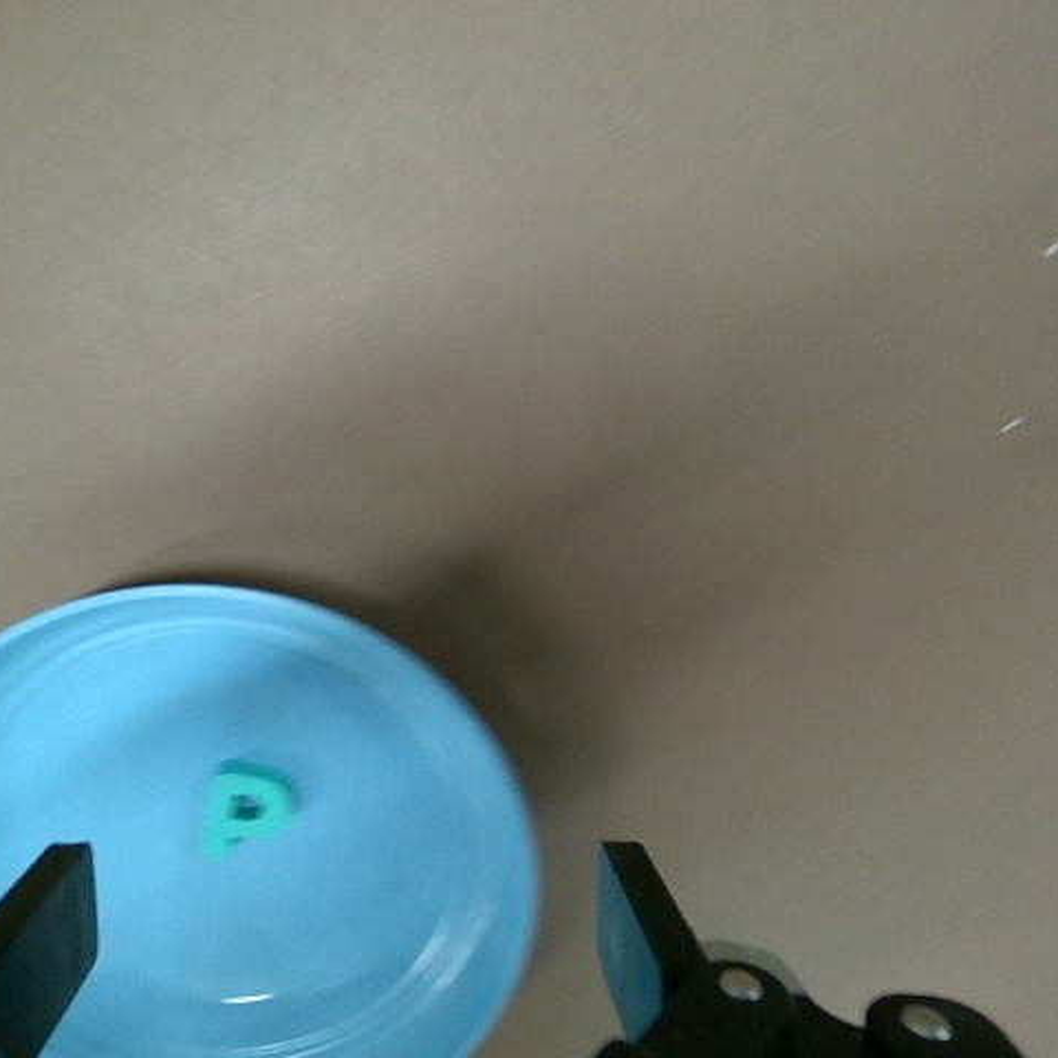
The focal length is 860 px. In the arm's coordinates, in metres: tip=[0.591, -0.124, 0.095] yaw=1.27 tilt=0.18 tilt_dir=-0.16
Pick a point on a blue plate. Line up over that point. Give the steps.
Blue plate: at (419, 728)
Where the gripper would land: (359, 674)
Gap right in the picture ~ 0.017 m
Gap up in the picture ~ -0.019 m
Picture right, in the arm's axes = (cos(yaw), sin(yaw)) = (cos(1.27), sin(1.27)) = (0.296, 0.955)
Picture up, in the arm's axes = (-sin(yaw), cos(yaw)) = (-0.955, 0.296)
Move = gap right * picture right + gap up * picture up = 0.017 * (0.296, 0.955) + (-0.019) * (-0.955, 0.296) = (0.023, 0.011) m
Goal = tip + move = (0.591, -0.124) + (0.023, 0.011) = (0.614, -0.113) m
Length of the move = sqrt(0.023**2 + 0.011**2) = 0.025 m
Lined up to begin with (within 0.02 m)? 0.025 >= 0.02, so no
